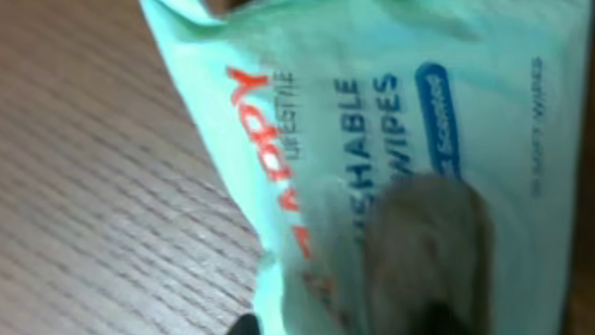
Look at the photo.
Could you estimate how far the wipes pack located at column 372, row 107 is from the camera?
Answer:
0.082 m.
Is the point at column 472, row 117 out past 0.039 m from the camera?
Answer:
Yes.
depth from camera for the point at column 331, row 129
Answer:
0.082 m.
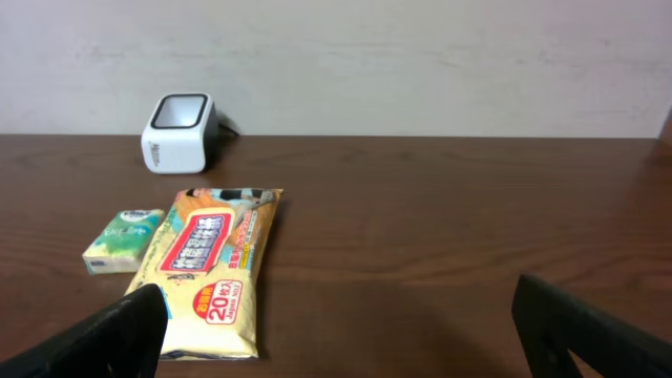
Could you estimate how far the small green tissue pack located at column 124, row 236 is from the camera?
Answer:
0.331 m.
Is the white boxy scanner located at column 181, row 132 out past 0.2 m from the camera?
Answer:
Yes.
depth from camera for the yellow flat wipes packet located at column 215, row 267
Answer:
0.280 m.
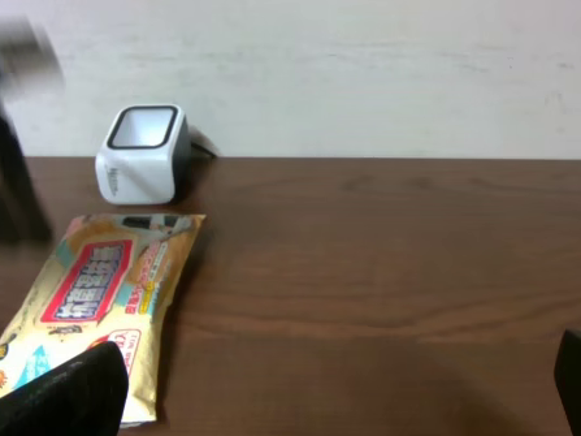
Could you estimate how far the packet located at column 91, row 302 is from the camera?
Answer:
0.317 m.
Is the scanner located at column 143, row 151 out past 0.9 m from the camera?
Answer:
No.
depth from camera for the point at column 248, row 141
Answer:
0.612 m.
